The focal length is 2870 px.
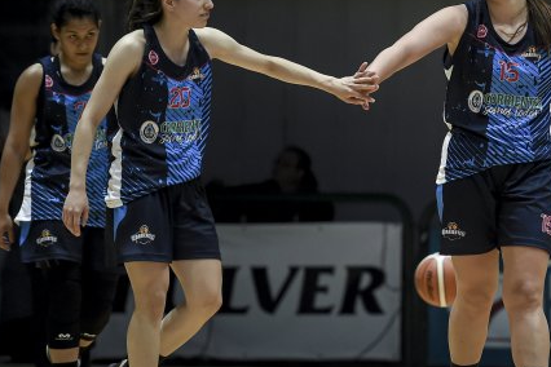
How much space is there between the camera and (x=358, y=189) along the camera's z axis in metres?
24.5

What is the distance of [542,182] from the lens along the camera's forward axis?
1215 centimetres

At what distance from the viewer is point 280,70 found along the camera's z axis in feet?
40.5

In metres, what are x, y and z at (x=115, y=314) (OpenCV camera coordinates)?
(-1.22, 1.00, 21.91)

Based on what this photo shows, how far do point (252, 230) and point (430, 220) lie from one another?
140 centimetres

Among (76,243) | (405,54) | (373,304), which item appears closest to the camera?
(405,54)

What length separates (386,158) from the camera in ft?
80.0

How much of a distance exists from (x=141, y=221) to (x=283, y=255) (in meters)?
9.79

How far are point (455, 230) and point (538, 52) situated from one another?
0.84 m

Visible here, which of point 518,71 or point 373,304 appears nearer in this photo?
point 518,71

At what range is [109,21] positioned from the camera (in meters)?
24.0

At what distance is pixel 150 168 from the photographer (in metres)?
11.9

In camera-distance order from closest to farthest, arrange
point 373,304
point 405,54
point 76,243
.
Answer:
point 405,54 < point 76,243 < point 373,304

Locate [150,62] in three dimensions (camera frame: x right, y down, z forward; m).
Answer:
(-0.52, -0.50, 11.98)

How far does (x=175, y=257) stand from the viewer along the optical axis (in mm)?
11962

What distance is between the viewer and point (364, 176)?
24.5 m

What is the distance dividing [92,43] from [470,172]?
3.46m

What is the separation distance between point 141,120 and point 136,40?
0.34 m

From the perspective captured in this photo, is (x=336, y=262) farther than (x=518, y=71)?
Yes

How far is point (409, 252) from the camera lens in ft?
70.0

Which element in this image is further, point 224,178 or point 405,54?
point 224,178

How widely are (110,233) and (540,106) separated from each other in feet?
6.26

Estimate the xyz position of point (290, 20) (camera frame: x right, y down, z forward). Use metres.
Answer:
(0.13, -1.40, 24.53)
